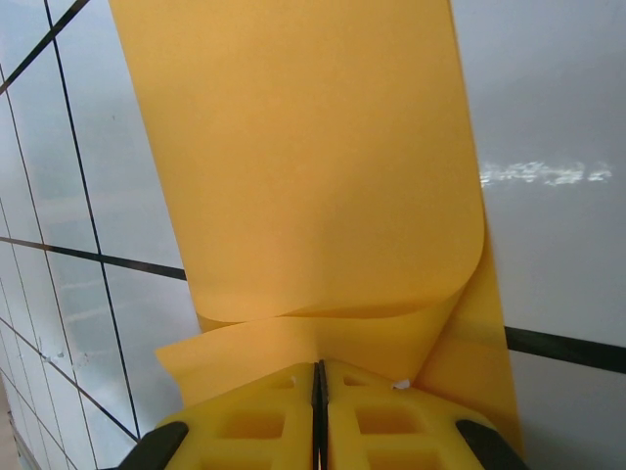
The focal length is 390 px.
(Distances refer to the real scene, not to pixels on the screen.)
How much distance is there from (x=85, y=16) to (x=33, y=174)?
0.130m

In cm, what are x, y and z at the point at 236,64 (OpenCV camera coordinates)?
(-1.8, -4.2, 9.2)

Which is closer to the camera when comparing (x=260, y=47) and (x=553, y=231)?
(x=553, y=231)

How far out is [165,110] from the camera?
117mm

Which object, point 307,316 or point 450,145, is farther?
point 307,316

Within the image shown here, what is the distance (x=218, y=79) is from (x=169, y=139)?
0.102 ft

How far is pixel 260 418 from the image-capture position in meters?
0.070

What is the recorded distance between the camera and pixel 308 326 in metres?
0.094

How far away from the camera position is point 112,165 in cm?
15.2

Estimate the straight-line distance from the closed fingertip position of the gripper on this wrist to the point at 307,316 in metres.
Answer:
0.016

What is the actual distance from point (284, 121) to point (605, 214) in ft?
0.203

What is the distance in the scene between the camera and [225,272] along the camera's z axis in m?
0.114

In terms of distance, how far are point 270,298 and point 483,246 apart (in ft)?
0.188

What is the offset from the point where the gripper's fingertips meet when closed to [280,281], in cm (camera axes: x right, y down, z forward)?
(-1.0, -2.4, 0.5)

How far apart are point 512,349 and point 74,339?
26.4 cm

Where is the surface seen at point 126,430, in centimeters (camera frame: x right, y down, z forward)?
(-10.4, 10.6, 21.3)

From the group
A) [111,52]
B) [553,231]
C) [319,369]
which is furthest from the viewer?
[111,52]

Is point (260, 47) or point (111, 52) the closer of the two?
point (260, 47)

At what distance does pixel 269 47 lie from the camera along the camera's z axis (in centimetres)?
8.4

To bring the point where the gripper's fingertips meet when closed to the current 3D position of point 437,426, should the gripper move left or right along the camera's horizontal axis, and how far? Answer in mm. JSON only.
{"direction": "right", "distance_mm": 18}

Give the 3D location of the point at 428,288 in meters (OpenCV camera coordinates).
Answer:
(0.021, 0.009, 0.071)

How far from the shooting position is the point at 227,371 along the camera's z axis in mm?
121

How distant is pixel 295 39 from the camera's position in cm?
7.9

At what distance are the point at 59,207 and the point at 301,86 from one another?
0.189 metres

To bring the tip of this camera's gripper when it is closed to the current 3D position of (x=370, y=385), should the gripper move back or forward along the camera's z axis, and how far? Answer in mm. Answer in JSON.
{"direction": "back", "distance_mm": 17}

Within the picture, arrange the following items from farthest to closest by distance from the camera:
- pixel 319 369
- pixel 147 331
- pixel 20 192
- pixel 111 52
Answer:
1. pixel 20 192
2. pixel 147 331
3. pixel 111 52
4. pixel 319 369

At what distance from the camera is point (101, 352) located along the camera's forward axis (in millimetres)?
214
